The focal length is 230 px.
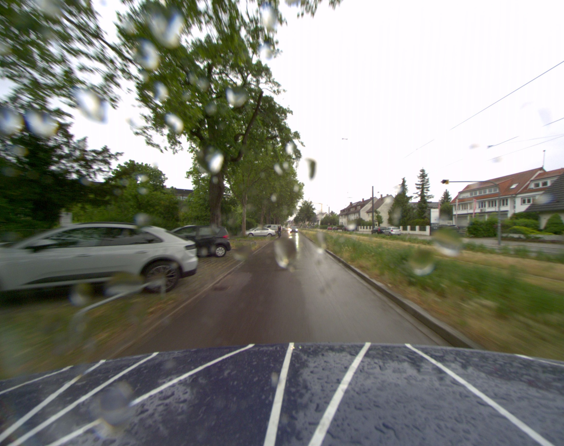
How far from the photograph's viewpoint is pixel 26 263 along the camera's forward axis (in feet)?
14.1

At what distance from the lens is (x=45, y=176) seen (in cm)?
969

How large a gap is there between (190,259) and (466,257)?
1319 centimetres

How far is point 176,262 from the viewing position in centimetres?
555

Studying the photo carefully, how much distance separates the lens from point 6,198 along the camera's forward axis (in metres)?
8.24

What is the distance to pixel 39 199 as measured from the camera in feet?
31.7

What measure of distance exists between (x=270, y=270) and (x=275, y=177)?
18.2m

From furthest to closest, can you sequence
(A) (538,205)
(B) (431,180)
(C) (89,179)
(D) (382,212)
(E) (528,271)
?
(D) (382,212) → (B) (431,180) → (A) (538,205) → (C) (89,179) → (E) (528,271)

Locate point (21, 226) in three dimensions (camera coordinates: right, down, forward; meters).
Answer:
(-9.21, 0.13, 8.47)

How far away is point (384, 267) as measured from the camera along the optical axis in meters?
7.25

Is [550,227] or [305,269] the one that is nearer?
[305,269]

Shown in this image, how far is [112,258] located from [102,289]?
0.67 m

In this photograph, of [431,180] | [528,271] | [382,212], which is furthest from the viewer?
[382,212]

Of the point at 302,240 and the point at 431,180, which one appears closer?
the point at 302,240

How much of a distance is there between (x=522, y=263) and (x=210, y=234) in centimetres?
1457

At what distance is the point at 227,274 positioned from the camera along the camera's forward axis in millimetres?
8171

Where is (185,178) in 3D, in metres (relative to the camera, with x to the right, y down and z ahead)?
(-9.62, -4.44, 23.38)

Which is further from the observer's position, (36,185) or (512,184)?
(512,184)

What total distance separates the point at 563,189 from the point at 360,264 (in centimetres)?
2830

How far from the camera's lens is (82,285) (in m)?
4.64

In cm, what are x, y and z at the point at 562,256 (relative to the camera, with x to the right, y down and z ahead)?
(1122, 135, 849)

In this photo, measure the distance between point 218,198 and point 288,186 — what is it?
23.1 meters

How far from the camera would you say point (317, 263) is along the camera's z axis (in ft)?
32.7
